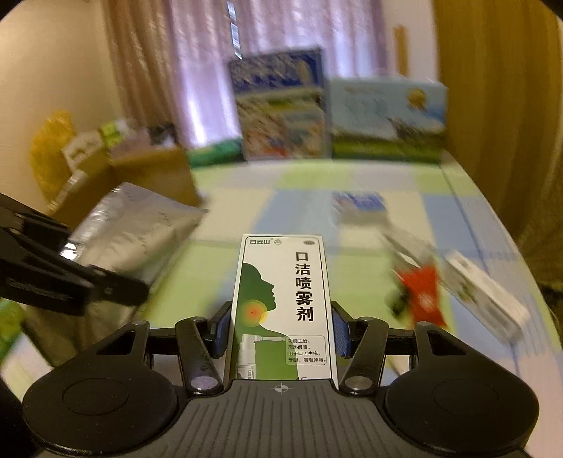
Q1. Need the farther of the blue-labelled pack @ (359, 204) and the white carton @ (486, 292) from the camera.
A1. the blue-labelled pack

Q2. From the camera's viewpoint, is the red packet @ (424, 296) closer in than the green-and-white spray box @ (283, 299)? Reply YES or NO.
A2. NO

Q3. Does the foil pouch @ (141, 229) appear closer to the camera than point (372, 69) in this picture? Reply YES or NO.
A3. YES

